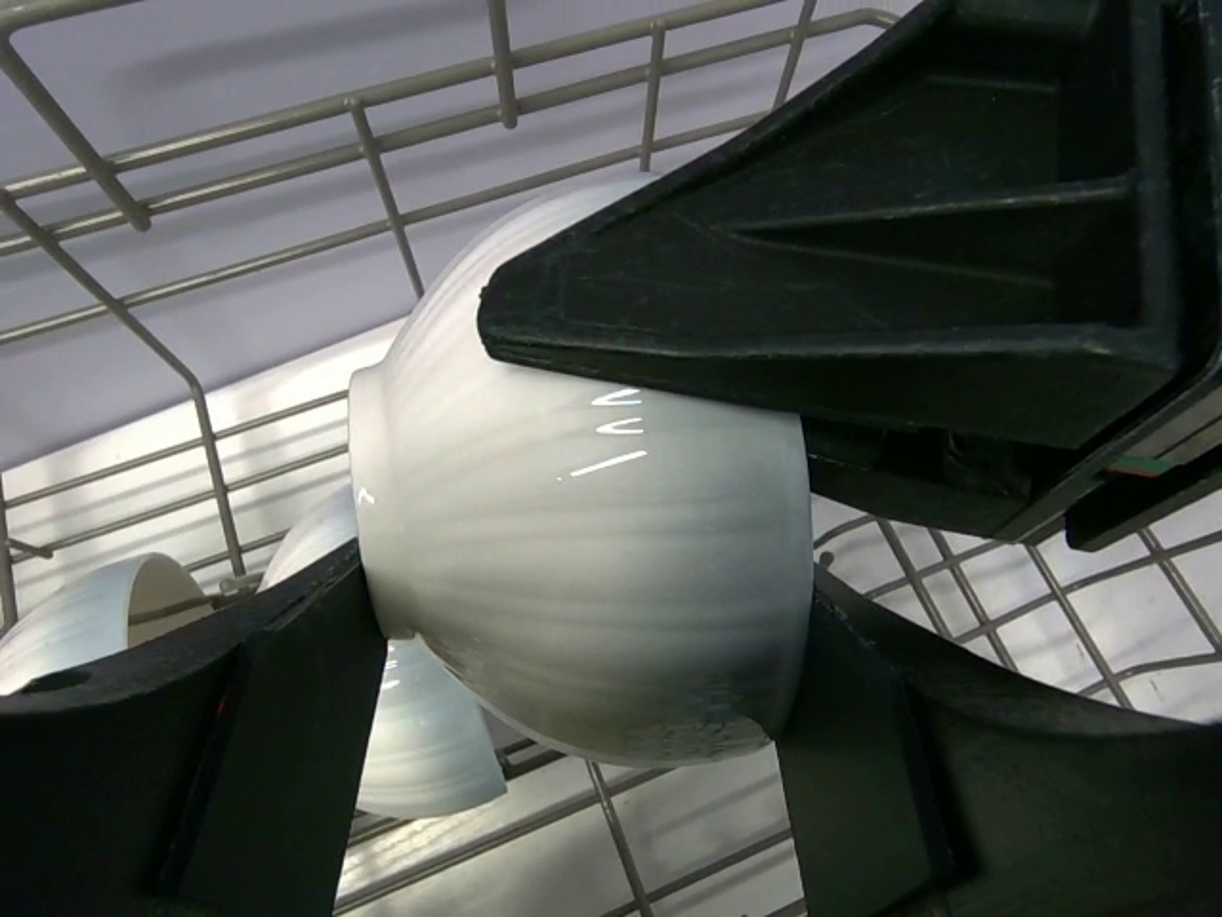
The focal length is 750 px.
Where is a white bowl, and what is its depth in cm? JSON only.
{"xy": [587, 543], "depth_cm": 10.0}
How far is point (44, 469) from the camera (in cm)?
34.1
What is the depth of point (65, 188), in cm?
23.2
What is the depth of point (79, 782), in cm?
6.0
